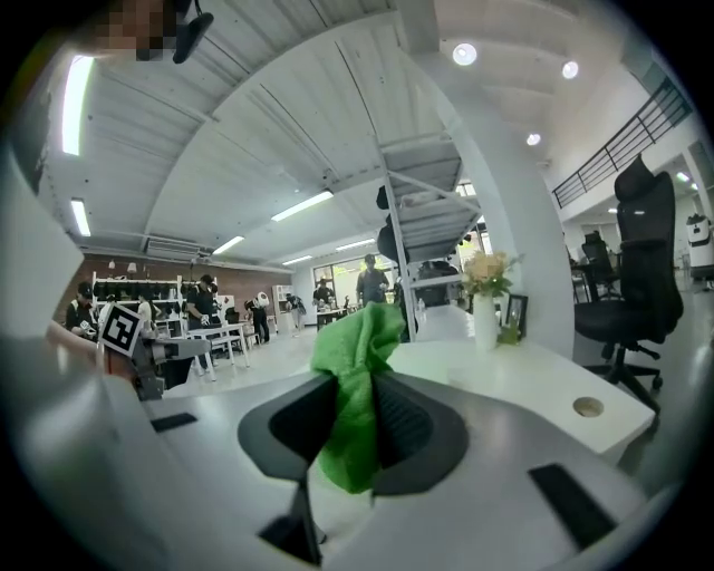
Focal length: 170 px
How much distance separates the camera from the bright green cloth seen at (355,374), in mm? 98mm.
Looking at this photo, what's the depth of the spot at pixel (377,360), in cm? 10.6cm.
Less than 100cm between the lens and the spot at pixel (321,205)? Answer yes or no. No.
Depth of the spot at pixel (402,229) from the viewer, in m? 1.185m.
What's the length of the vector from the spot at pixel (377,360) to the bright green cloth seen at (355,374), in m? 0.017m.
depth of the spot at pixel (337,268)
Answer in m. 4.581m.
